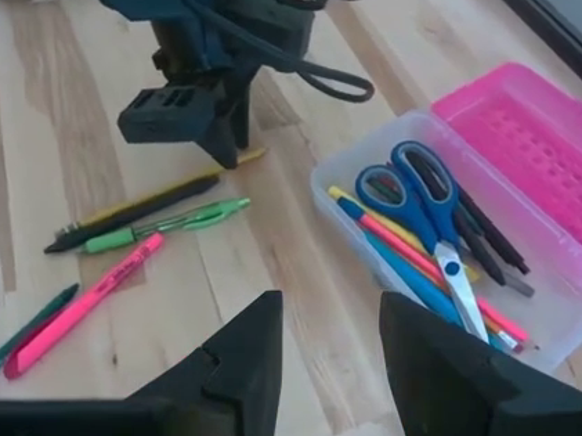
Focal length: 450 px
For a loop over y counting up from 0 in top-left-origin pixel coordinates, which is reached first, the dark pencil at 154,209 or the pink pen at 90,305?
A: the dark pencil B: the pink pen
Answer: A
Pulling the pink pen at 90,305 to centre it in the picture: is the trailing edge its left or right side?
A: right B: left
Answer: B
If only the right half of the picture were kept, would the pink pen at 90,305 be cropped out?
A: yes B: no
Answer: A
